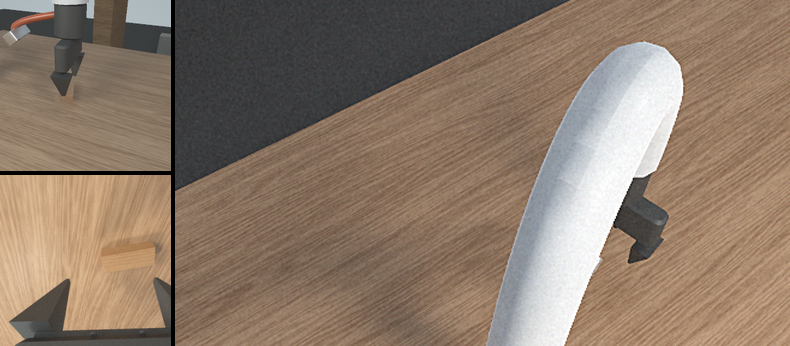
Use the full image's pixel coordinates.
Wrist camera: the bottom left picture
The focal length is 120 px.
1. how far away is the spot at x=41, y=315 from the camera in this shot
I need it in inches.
I'd say 3.7 inches.
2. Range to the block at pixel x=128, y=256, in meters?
Estimated at 0.145 meters.
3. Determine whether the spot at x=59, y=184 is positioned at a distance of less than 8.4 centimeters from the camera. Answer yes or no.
No.
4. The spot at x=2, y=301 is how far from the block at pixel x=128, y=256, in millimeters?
232 millimeters or so.
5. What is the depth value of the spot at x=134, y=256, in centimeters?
Around 14.4 centimeters.
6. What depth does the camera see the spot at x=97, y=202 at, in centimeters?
The depth is 13.1 centimeters.
